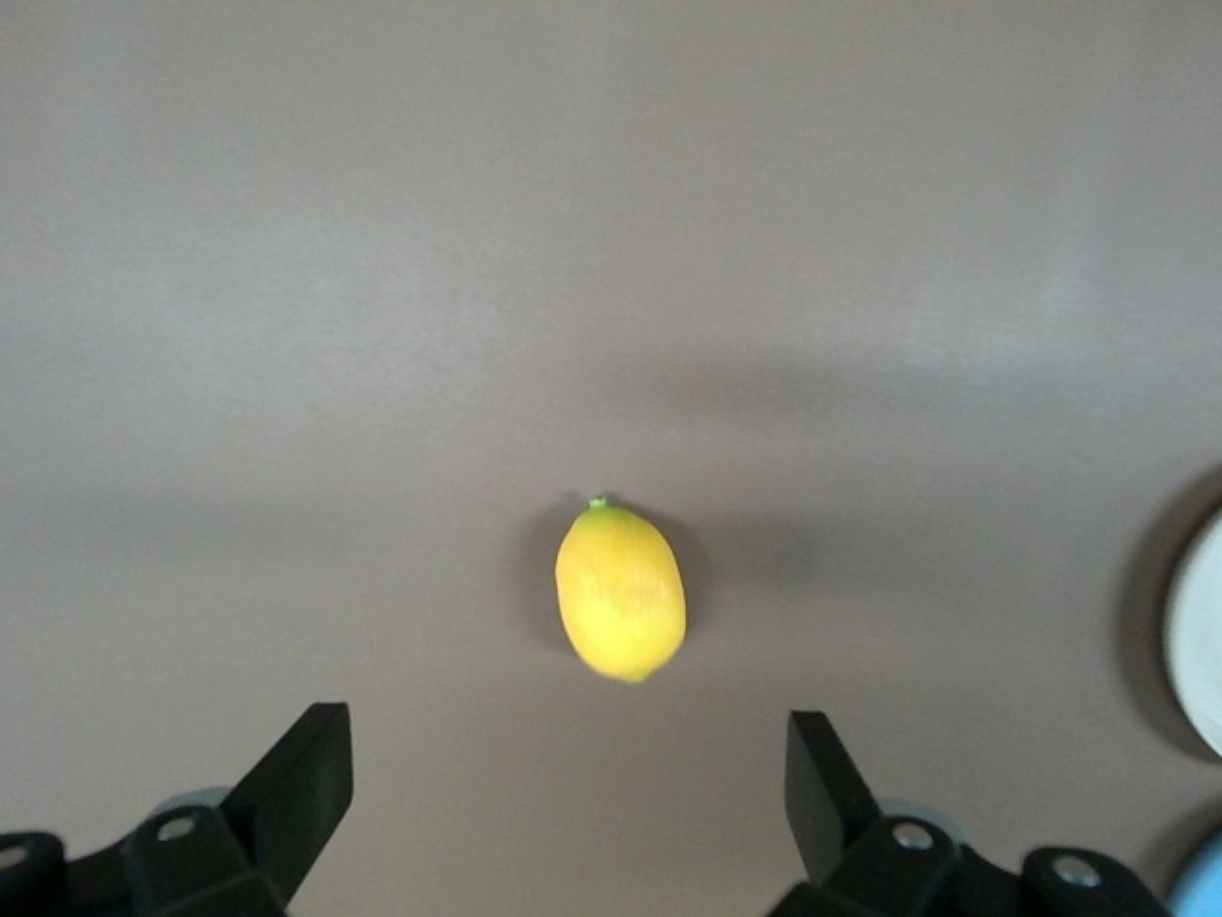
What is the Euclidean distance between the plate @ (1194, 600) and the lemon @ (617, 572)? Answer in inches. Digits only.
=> 13.1
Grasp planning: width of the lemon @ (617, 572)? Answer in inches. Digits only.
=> 2.4
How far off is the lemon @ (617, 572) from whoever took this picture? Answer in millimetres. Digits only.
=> 355
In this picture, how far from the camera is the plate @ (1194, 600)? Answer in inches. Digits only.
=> 16.3
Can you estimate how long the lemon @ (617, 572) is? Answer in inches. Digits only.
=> 3.7
